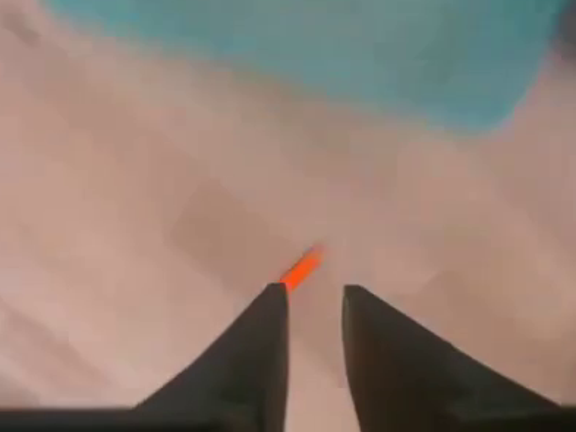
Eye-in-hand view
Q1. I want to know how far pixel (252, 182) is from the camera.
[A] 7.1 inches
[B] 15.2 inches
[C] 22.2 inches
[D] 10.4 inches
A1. [D] 10.4 inches

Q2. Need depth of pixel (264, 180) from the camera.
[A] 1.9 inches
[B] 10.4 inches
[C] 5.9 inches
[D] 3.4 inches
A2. [B] 10.4 inches

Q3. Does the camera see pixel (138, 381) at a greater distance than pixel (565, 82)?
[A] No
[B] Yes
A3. [B] Yes

